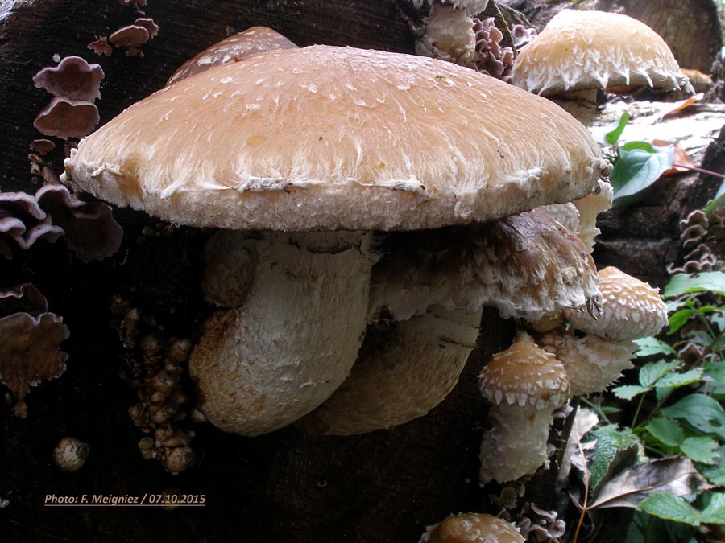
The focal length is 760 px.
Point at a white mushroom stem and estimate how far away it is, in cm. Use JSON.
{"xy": [283, 329], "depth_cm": 23.0}
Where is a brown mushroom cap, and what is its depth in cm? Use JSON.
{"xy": [339, 146], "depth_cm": 17.4}
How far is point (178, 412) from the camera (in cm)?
25.8
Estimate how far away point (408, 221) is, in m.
0.174
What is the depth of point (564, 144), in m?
0.195
